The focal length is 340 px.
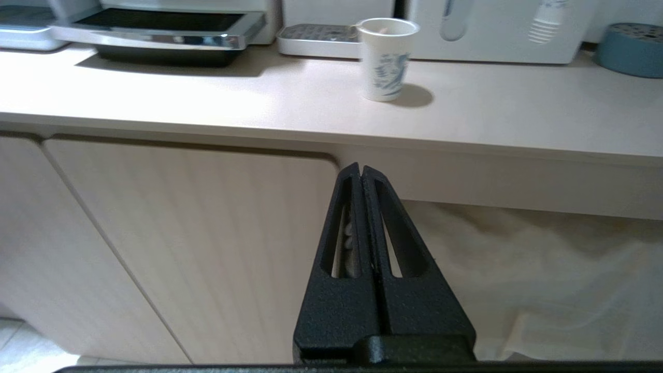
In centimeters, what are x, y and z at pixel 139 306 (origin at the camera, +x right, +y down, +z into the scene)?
(-42.9, 26.3, 74.9)

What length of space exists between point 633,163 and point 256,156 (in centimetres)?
43.7

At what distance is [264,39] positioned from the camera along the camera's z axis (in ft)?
1.937

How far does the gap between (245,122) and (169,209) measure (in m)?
0.204

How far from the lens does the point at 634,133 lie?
40.4 cm

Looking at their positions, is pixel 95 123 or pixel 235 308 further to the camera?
pixel 235 308

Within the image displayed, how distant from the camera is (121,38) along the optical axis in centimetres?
48.3

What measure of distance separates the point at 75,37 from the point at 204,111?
0.833 ft

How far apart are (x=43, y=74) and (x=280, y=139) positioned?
0.403 metres

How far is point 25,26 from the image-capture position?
578 millimetres

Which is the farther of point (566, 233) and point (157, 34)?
point (566, 233)

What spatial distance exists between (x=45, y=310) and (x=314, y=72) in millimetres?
889

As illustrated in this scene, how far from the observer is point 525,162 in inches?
15.51

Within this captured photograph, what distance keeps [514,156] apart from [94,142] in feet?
1.714

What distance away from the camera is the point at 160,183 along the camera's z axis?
1.553ft

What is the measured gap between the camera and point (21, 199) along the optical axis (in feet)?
1.759

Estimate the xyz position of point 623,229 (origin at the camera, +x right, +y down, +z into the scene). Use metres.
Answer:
(0.568, 0.079, 0.651)

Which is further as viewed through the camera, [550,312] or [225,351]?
[225,351]

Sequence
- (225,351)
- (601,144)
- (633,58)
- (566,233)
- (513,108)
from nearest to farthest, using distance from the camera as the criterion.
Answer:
(601,144) < (513,108) < (633,58) < (566,233) < (225,351)

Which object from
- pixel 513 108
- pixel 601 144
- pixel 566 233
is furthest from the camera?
pixel 566 233

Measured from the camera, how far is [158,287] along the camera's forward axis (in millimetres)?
679

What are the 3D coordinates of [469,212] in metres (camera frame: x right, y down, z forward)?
(0.288, 0.048, 0.706)

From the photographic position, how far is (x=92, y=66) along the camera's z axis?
533 millimetres
